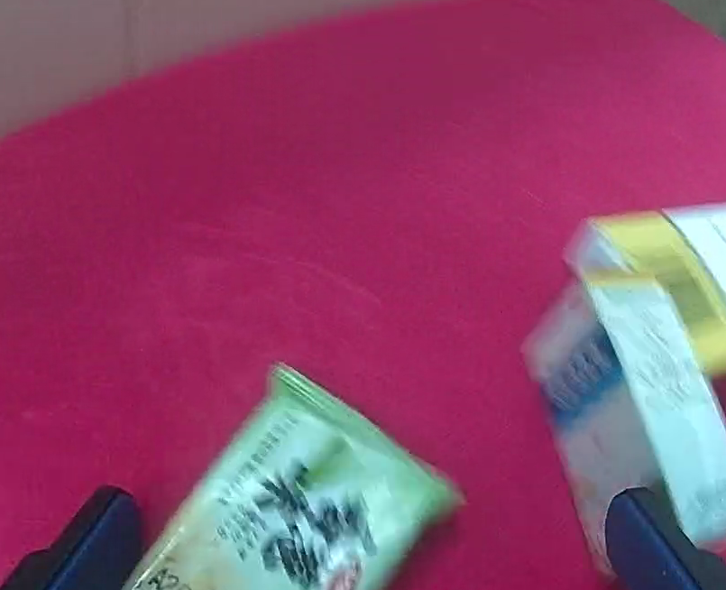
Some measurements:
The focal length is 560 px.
From the viewpoint of this photo, the point at (353, 159) is 0.191 m away.
The direct distance between the point at (353, 159) and the point at (508, 428) works out to 0.105 m.
Of the point at (84, 565) and the point at (54, 253), the more remote from the camera is the point at (54, 253).
The 3D distance between the point at (84, 565) and the point at (413, 96) comes to 0.204 m.
Taking depth into account, the point at (390, 177) and the point at (54, 253) are 0.113 m apart.
In this image, the point at (390, 177) is behind the point at (360, 319) by roughly 0.036 m.
Out of the point at (413, 96) and the point at (508, 428), the one further from the camera is the point at (413, 96).
